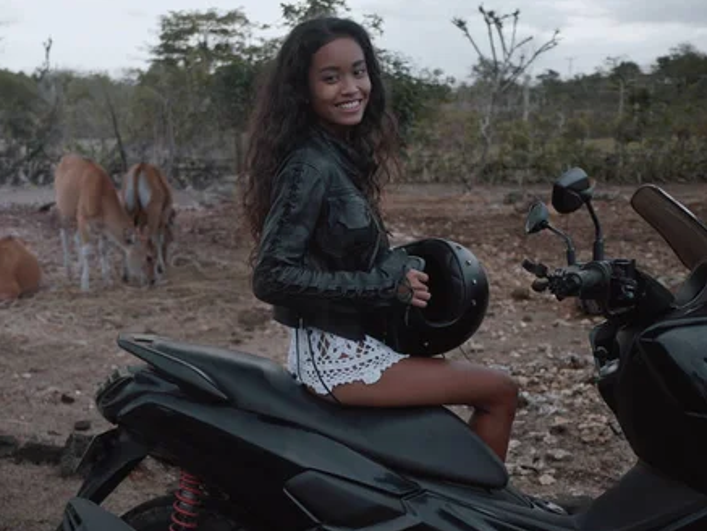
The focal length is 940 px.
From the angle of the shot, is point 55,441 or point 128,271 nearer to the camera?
point 55,441

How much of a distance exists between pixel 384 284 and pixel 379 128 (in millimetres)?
768

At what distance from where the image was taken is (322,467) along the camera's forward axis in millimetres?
2596

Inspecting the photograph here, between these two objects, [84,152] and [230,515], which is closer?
[230,515]

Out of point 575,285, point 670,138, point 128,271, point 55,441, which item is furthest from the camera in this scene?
point 670,138

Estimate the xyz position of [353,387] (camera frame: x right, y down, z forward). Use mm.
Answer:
(0, 352, 2714)

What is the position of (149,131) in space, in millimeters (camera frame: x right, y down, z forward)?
(-3749, -2457, 17123)

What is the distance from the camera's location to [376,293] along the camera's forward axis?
262cm

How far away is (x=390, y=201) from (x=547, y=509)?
40.1 ft

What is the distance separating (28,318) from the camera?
28.5 feet

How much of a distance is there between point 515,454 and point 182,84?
1197cm

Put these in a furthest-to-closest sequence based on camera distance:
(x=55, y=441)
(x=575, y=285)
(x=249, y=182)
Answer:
1. (x=55, y=441)
2. (x=249, y=182)
3. (x=575, y=285)

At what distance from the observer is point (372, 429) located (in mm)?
2696

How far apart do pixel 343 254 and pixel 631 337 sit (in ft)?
2.79

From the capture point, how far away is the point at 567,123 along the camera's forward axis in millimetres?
18190

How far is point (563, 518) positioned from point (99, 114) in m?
17.7

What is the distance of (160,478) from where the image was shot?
471cm

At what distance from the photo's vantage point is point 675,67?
14.1 metres

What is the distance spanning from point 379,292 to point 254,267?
0.39 metres

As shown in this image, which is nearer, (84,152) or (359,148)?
(359,148)

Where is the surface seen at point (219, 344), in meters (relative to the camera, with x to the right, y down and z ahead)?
(-1.10, 0.64, 7.62)

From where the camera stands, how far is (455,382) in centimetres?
279

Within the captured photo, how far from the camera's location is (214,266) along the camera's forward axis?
11168mm
